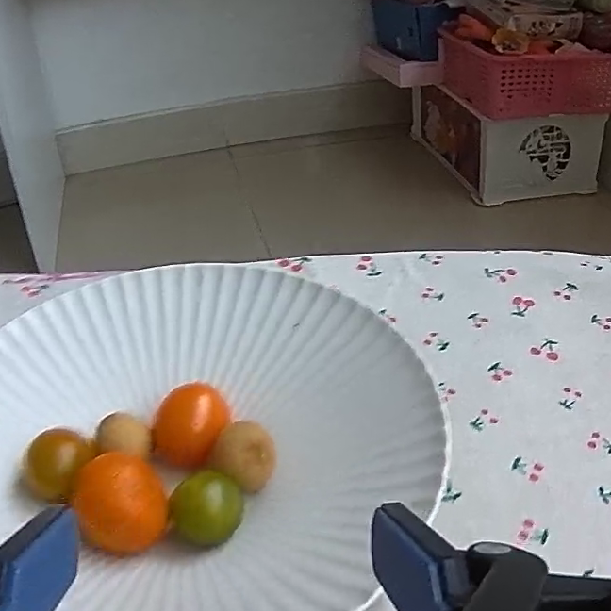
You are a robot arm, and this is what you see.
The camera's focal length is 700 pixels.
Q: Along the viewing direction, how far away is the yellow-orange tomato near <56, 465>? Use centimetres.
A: 25.9 centimetres.
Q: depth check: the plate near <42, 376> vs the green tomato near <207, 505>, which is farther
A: The plate.
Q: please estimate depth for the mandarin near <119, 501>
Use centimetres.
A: 24.1 centimetres.
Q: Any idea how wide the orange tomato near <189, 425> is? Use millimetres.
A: 27 millimetres.
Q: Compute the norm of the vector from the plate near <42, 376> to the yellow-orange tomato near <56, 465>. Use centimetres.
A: 6.3 centimetres.
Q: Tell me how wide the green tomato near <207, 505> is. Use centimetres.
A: 2.8 centimetres.
